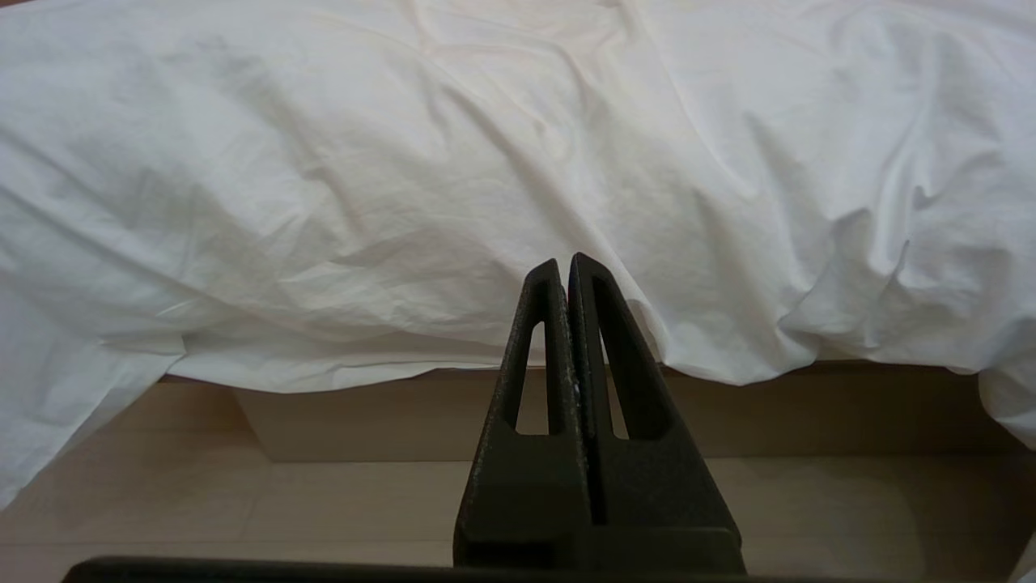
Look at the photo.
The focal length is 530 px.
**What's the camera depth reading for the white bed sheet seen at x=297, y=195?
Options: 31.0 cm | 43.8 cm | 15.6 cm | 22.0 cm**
43.8 cm

